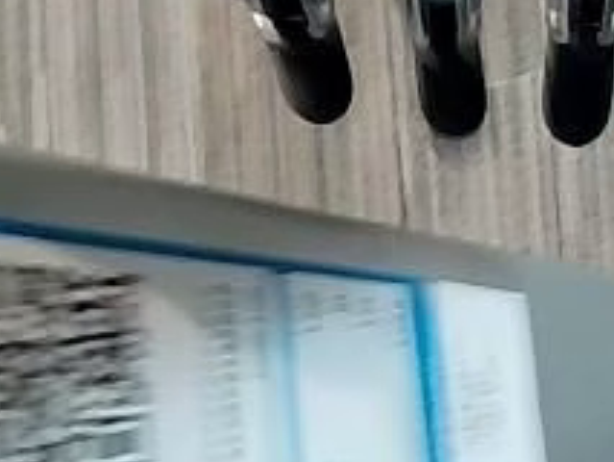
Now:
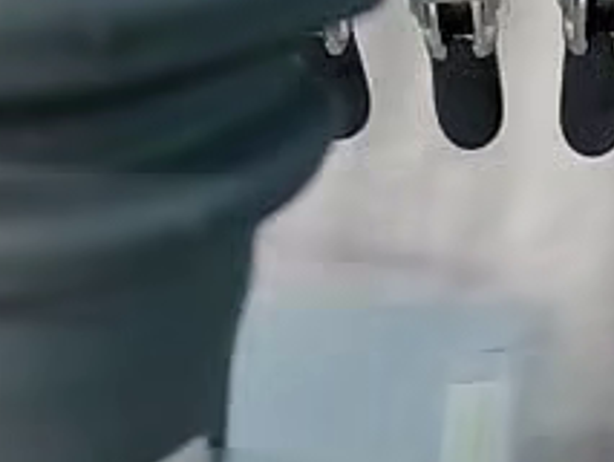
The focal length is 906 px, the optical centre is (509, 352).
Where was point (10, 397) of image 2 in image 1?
on the gripper
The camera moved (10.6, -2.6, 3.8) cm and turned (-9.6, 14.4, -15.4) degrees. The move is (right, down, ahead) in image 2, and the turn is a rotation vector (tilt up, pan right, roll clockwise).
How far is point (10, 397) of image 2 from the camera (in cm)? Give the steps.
Same point in image 1: it moves with the camera, so can't triangulate
Depth: about 6.0 cm
